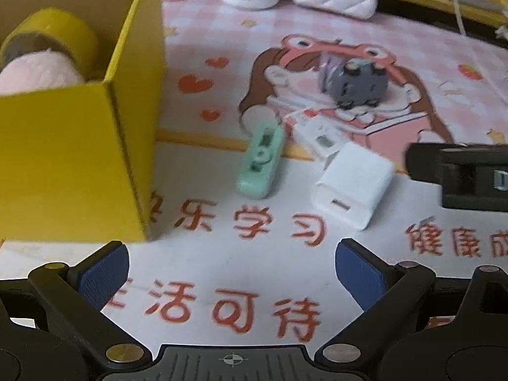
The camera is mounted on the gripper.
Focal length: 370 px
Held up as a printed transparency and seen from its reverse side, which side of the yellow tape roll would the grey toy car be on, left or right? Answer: Left
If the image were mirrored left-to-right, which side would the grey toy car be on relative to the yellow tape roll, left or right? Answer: Left
